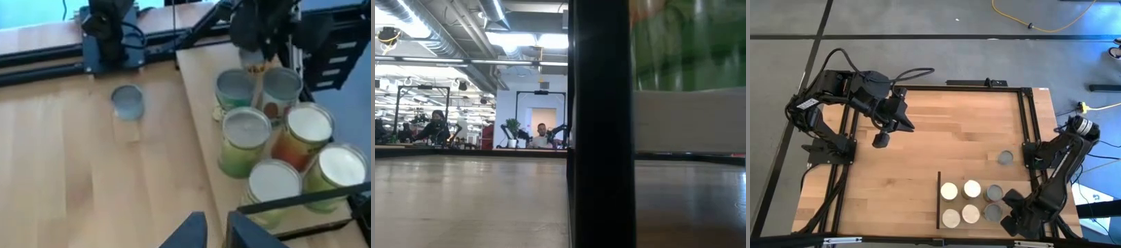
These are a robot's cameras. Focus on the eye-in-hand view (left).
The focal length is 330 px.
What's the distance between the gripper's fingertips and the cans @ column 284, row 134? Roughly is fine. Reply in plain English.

The straight-line distance between the gripper tips and the cans @ column 284, row 134 is 41 centimeters.

